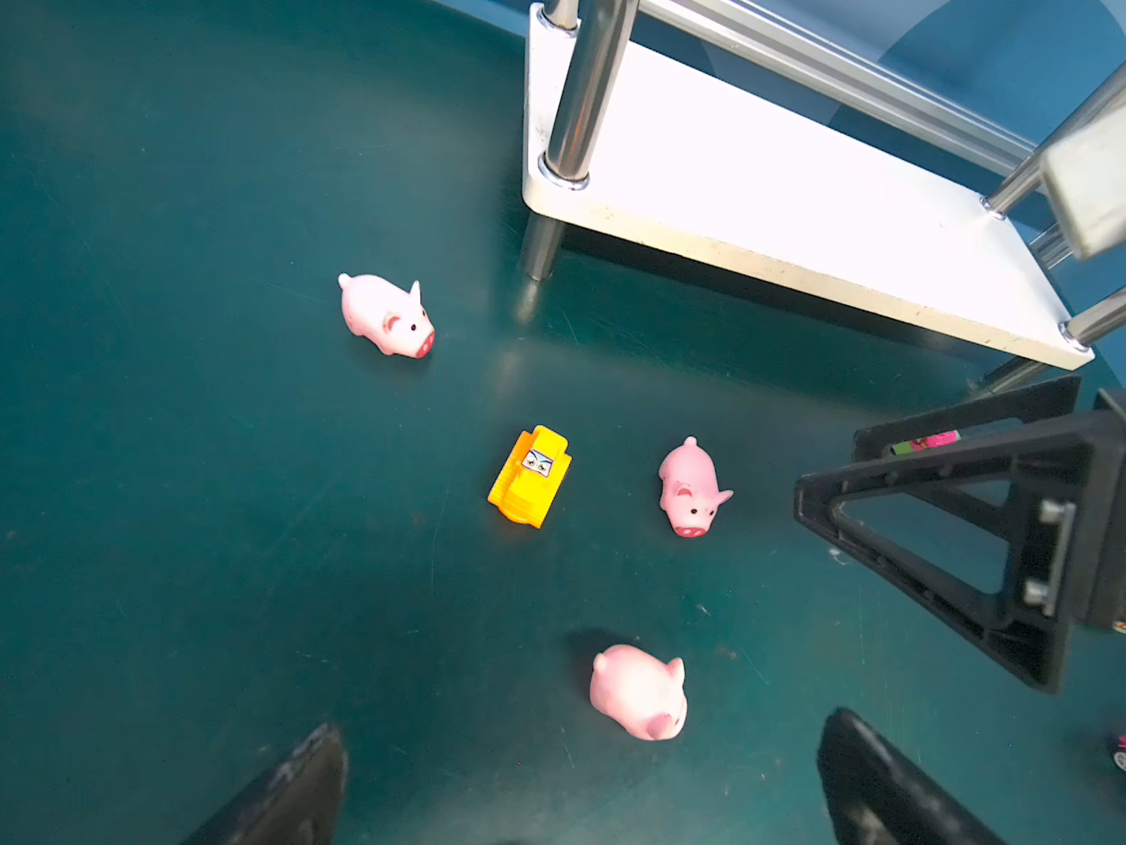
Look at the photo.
**Question:** the pink pig seen at (633, 688) how wide
Answer in a sentence.
**Answer:** The estimated width of the pink pig seen at (633, 688) is 4.1 cm.

